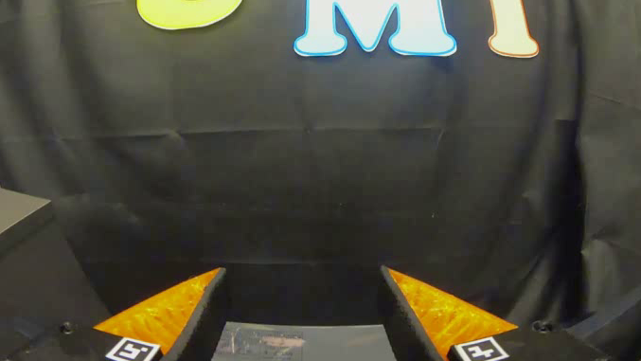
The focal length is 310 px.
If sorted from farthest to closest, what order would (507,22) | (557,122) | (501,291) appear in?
(501,291) > (557,122) > (507,22)

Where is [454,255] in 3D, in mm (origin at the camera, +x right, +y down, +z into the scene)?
(310, 207, 642)

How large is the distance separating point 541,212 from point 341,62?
0.657 metres

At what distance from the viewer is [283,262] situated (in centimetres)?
61.4

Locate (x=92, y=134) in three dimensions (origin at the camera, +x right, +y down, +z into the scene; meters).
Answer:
(-0.486, -0.096, 0.508)

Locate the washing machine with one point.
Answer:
(302,360)

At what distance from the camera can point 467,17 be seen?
18.52 inches

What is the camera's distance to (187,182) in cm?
56.5

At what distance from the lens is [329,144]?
551 millimetres

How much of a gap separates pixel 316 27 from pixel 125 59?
394mm

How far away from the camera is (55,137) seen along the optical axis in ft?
1.580

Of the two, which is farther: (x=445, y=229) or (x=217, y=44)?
(x=445, y=229)

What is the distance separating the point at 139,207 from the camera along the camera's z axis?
0.562 metres

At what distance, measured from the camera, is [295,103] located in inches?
20.84

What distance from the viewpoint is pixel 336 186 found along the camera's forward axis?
1.877 ft

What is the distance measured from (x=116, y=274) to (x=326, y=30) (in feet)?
2.546

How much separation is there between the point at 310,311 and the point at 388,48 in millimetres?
667
